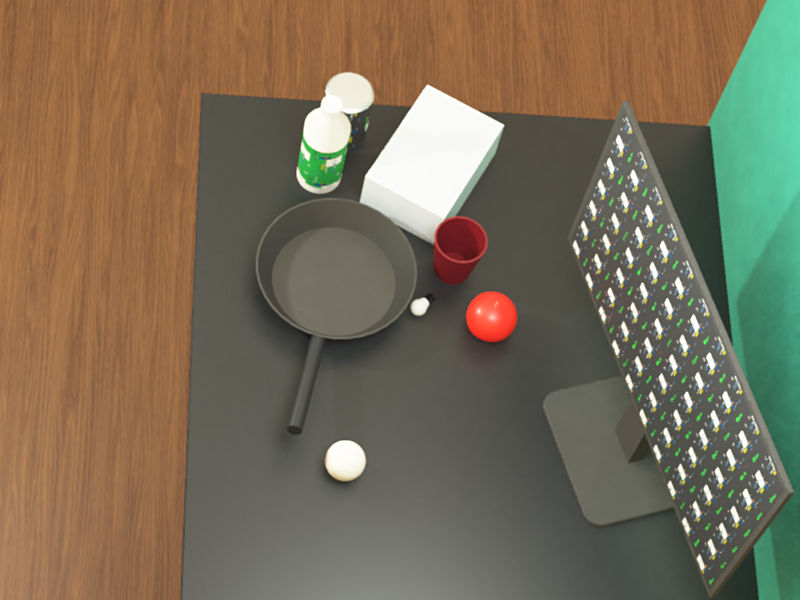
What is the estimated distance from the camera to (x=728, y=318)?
312.4cm

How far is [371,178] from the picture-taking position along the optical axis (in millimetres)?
3061

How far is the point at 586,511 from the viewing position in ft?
9.599

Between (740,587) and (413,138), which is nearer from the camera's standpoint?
(740,587)

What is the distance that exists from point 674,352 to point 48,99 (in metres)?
1.750

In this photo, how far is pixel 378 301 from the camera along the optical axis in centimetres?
305.2

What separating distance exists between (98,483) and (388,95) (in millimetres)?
1023

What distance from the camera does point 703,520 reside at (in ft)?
8.896

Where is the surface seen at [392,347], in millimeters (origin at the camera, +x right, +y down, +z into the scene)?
(-11, 70, 3023)

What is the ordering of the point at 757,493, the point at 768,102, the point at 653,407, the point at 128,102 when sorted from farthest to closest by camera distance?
the point at 128,102 → the point at 768,102 → the point at 653,407 → the point at 757,493

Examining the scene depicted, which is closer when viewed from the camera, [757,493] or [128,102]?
[757,493]

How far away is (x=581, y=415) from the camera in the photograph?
2999 millimetres

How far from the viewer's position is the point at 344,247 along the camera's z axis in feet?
10.135

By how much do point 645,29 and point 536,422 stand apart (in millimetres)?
1528

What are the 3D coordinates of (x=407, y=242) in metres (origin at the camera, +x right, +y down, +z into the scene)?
(0.011, -0.086, 3.060)

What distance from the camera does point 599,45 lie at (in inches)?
167.47

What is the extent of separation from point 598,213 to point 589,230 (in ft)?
0.174
